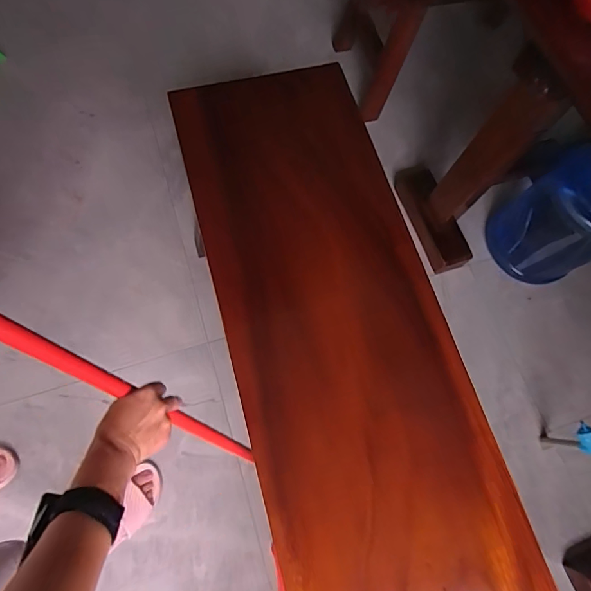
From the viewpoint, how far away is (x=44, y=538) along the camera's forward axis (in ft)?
1.25

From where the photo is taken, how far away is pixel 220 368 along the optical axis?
1.15 m

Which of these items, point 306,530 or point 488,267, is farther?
point 488,267

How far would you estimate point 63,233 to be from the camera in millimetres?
1285

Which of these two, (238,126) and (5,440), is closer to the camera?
(238,126)

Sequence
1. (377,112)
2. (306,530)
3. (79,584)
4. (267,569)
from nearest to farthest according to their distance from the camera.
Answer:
(79,584) → (306,530) → (267,569) → (377,112)

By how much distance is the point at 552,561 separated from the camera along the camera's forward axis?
1.08 meters

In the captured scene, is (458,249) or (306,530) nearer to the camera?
(306,530)

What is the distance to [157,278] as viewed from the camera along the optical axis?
126.6 centimetres

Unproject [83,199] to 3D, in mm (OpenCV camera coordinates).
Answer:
(-701, -320, 1348)

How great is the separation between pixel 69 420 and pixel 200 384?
0.34 metres

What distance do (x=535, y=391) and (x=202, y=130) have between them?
3.647 ft

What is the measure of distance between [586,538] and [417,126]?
4.625 ft

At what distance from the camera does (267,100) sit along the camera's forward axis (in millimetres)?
898

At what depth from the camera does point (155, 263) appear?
1287 millimetres

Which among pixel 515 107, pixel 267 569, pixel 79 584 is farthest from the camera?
pixel 267 569

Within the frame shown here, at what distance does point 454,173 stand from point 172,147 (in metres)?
0.97

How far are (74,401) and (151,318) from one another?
283 millimetres

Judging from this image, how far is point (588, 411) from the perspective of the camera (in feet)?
3.90

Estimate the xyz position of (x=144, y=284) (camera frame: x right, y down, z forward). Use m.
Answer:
(-0.456, -0.038, 1.254)

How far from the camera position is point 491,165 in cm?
93.8

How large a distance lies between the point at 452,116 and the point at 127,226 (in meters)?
1.30

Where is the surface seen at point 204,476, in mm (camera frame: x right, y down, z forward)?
(-221, 433, 1052)
